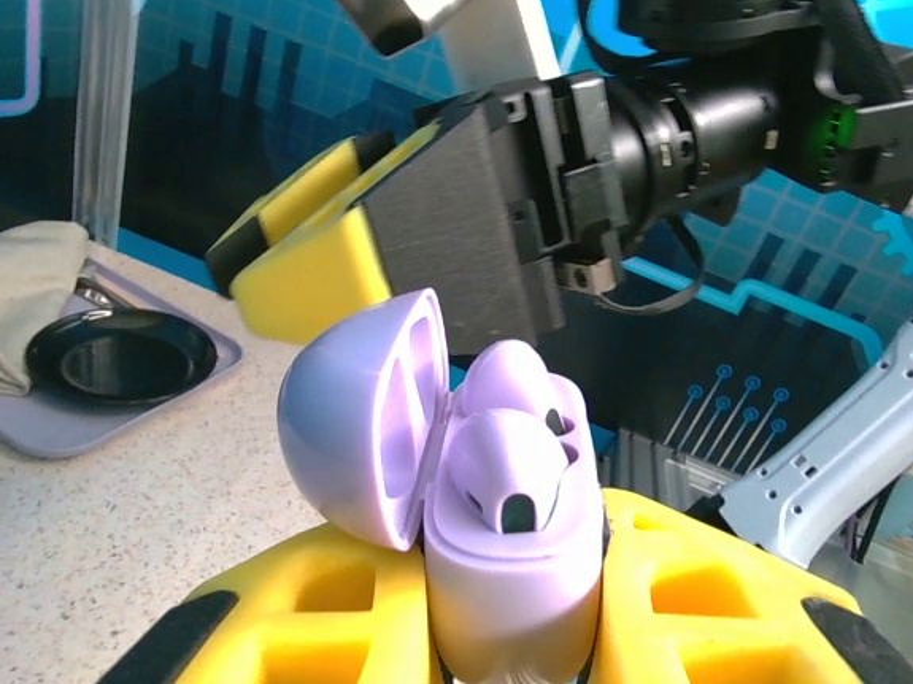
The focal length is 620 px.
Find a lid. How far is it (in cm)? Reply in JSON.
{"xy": [365, 391], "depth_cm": 6.4}
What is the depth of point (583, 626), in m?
0.065
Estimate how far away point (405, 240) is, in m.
0.137
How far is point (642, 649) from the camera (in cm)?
5.5
